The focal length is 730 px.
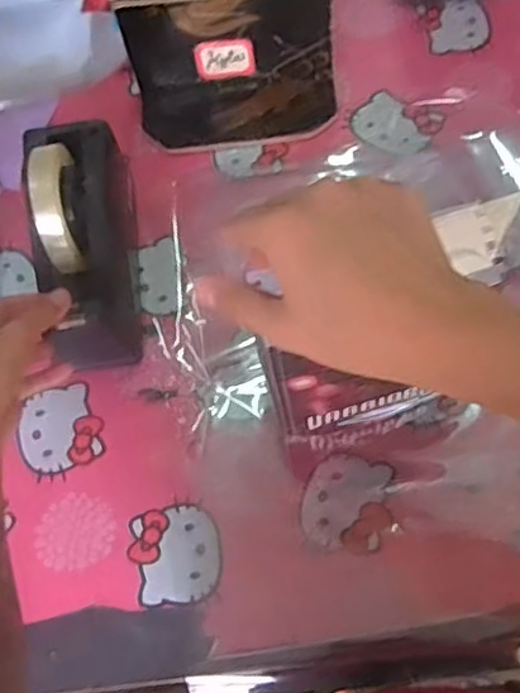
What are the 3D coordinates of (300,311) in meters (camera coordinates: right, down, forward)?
(0.018, -0.015, 0.324)

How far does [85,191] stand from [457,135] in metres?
0.365

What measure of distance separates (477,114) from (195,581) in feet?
1.699

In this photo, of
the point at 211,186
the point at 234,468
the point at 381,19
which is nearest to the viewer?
the point at 234,468

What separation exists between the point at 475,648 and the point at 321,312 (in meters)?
0.394

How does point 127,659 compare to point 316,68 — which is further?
point 316,68

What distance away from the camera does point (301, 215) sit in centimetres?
32.2

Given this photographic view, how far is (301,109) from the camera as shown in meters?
0.758

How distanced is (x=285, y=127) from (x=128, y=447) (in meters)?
0.363

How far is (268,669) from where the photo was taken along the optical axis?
0.566 metres

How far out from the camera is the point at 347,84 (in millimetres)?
776

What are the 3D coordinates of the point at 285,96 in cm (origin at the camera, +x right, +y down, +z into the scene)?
(2.7, -25.6, 76.1)

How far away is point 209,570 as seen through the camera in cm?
58.1

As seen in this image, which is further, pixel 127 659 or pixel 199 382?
pixel 199 382

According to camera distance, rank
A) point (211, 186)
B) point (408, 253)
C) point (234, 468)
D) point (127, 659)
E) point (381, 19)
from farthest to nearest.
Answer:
point (381, 19) > point (211, 186) > point (234, 468) > point (127, 659) > point (408, 253)

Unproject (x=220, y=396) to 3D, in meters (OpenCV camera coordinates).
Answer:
(-0.034, 0.043, 0.629)

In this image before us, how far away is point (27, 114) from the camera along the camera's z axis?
0.781m

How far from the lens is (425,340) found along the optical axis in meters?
0.309

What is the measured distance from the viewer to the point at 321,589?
23.33 inches

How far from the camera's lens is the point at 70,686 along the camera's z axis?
0.557 m

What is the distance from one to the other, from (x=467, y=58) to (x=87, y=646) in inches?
26.34

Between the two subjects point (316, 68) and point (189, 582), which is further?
point (316, 68)

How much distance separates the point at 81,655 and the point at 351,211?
42.7 cm
